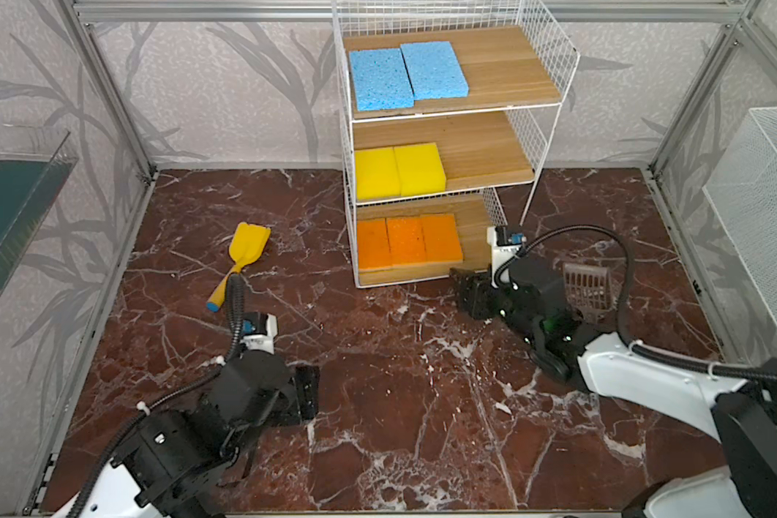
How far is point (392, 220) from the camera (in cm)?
111.1
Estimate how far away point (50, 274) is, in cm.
93.2
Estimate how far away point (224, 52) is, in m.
1.053
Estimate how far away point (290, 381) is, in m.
0.668
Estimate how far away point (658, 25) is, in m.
1.020
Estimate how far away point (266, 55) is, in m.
1.057
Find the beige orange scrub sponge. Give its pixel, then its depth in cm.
(381, 241), 106.8 cm
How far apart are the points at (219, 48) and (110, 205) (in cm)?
40.9
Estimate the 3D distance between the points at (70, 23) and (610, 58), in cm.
101.8
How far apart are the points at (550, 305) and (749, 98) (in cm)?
65.1
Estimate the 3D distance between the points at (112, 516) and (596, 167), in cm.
114.3
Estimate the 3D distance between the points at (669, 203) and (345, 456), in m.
0.910
